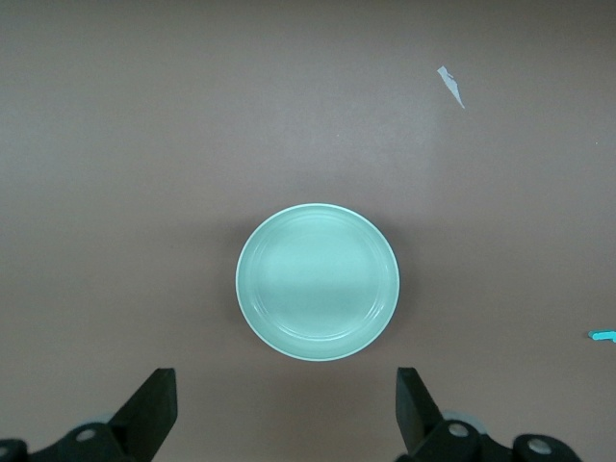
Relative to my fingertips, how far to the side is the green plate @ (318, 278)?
2 centimeters right, roughly.
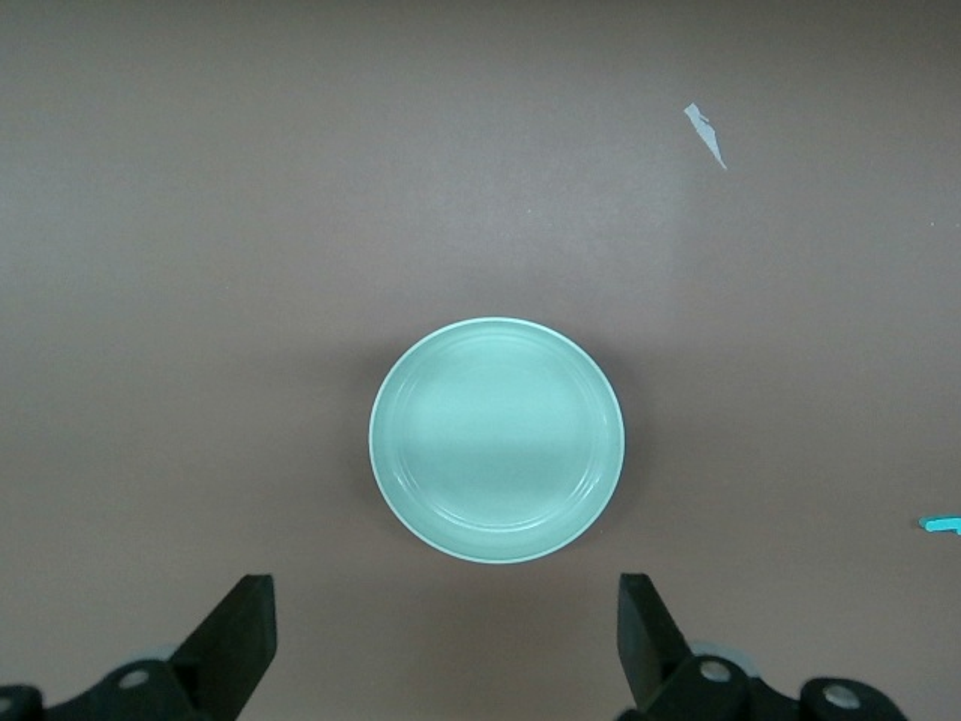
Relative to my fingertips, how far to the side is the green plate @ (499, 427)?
2 centimeters right, roughly.
